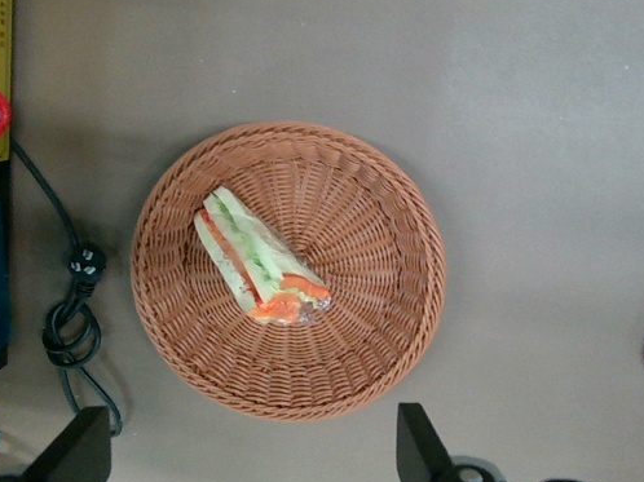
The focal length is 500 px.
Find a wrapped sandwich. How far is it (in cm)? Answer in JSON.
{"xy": [257, 256], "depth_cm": 43.3}
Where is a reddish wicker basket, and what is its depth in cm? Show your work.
Pixel: (387, 326)
Edges: (131, 271), (445, 271)
Apparent size = 445 − 131 = 314 px
Physical size ≈ 29.3 cm
Distance from the camera = focal length × physical size ÷ apparent size = 500 × 29.3 ÷ 314 = 46.7 cm
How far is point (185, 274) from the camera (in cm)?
49.8
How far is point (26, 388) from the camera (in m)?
0.56
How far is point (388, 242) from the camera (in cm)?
48.9
